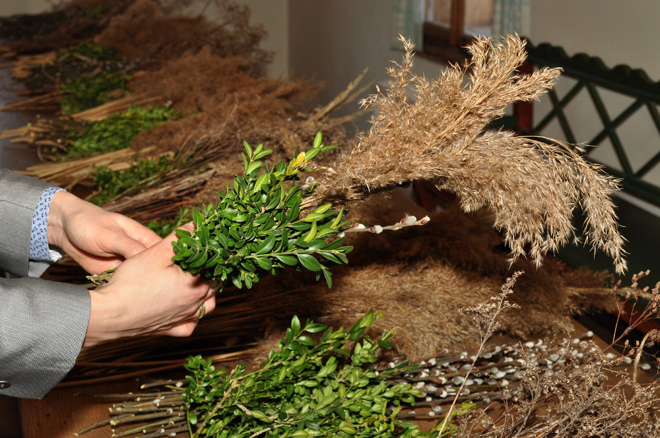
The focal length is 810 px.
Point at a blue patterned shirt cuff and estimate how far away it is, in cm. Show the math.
Location: (43, 229)
Edge pixels: (41, 261), (46, 188)
Span in pixels = √((46 - 41)² + (261 - 188)²) = 73 px
Physical span ≈ 8.0 cm
Distance from the camera = focal length × physical span / span in pixels = 810 × 8.0 / 73 = 88.8 cm
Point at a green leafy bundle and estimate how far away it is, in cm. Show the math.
Location: (263, 226)
Edge pixels: (175, 254), (342, 209)
Span in pixels = √((342 - 175)² + (254 - 209)²) = 173 px
Physical span ≈ 15.1 cm
Distance from the camera = focal length × physical span / span in pixels = 810 × 15.1 / 173 = 70.7 cm
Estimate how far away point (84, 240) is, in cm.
85.6
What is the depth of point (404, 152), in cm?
72.6
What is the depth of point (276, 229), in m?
0.715
